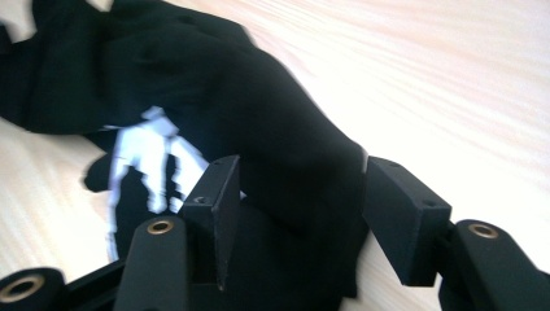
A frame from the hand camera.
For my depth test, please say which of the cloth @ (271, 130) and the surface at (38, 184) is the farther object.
the surface at (38, 184)
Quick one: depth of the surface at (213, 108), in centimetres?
approx. 18.9 centimetres
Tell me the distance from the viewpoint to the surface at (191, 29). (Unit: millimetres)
approx. 205 millimetres
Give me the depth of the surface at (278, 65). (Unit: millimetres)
approx. 208 millimetres
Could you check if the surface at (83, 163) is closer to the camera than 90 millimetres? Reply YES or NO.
NO
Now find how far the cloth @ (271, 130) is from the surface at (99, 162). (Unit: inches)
approx. 5.2 inches
